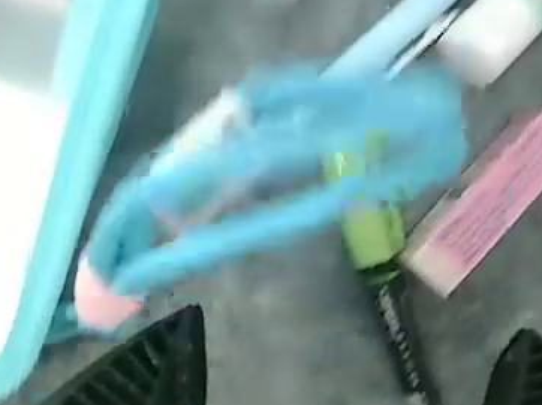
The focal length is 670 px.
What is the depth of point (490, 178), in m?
0.18
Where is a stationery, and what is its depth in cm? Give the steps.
Location: (493, 199)
Endpoints: (464, 175), (516, 222)
Apparent size = sqrt((516 - 464)^2 + (222 - 175)^2) = 70 px
Physical size: about 1.9 cm
Distance = focal length * physical size / apparent size = 670 * 1.9 / 70 = 18.2 cm
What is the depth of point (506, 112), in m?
0.20
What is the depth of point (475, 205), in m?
0.18
